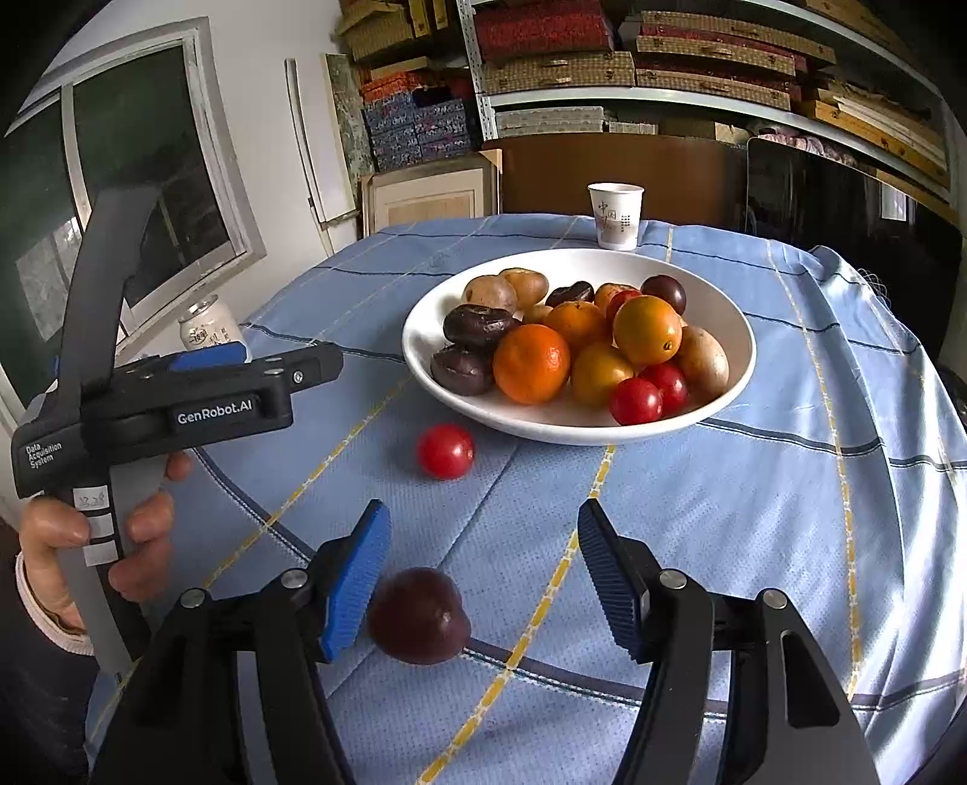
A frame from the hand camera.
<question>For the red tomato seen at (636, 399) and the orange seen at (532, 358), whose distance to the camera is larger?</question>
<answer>The orange</answer>
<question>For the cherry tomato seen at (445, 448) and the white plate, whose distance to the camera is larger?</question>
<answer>The white plate</answer>
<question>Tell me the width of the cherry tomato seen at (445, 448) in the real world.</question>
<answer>About 3.1 cm</answer>
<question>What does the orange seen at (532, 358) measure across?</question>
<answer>About 4.3 cm</answer>
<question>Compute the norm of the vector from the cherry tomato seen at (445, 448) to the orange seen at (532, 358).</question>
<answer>About 6.7 cm</answer>
